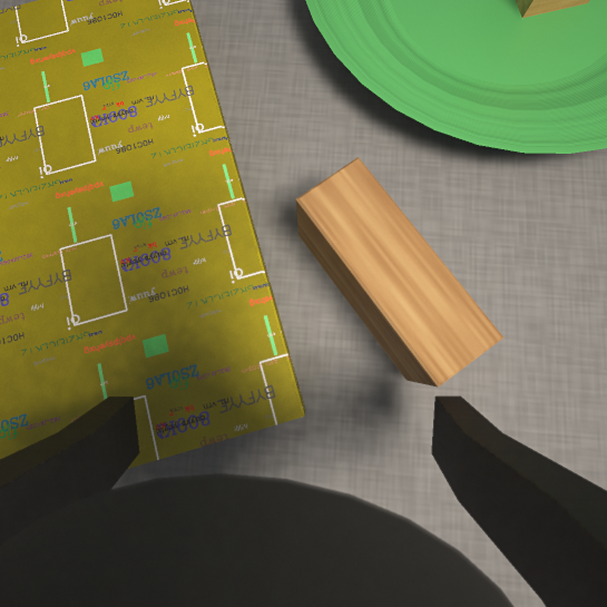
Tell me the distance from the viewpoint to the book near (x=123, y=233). about 15.3 centimetres
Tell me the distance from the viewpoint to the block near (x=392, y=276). about 12.8 centimetres
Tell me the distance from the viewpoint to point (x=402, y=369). about 15.4 centimetres
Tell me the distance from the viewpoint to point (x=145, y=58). about 16.7 centimetres
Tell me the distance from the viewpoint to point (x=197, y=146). about 15.9 centimetres
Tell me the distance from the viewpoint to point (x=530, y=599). about 14.8 centimetres
